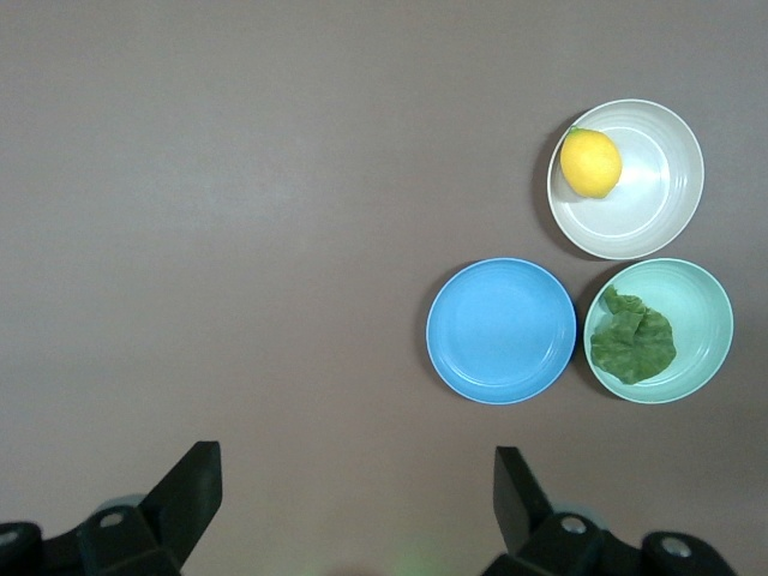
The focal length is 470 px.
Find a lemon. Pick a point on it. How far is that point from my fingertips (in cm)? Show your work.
Where the fingertips would meet: at (358, 468), depth ≈ 16.4 cm
Lemon: at (591, 159), depth ≈ 53.7 cm
Ahead = object depth - fingertip depth = 53.7 - 16.4 = 37.3 cm
Right of the fingertips ≈ 24.6 cm
Down from the fingertips ≈ -21.8 cm
Distance = sqrt(ahead^2 + right^2 + down^2) = sqrt(37.3^2 + 24.6^2 + (-21.8)^2) = 49.7 cm
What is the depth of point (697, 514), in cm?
67.7
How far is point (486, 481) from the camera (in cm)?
67.0
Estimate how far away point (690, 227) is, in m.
0.616
